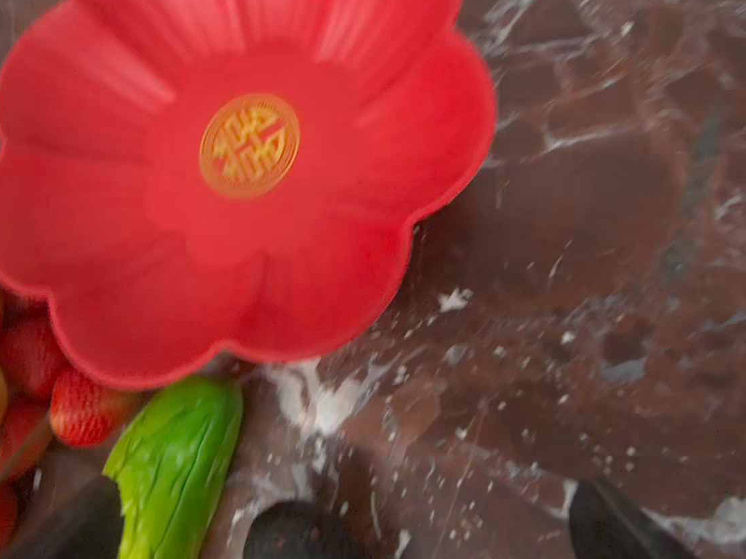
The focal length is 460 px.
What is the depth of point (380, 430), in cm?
20.8
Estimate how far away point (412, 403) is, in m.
0.209
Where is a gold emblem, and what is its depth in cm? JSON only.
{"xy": [253, 132], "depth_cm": 26.5}
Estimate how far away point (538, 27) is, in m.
0.253
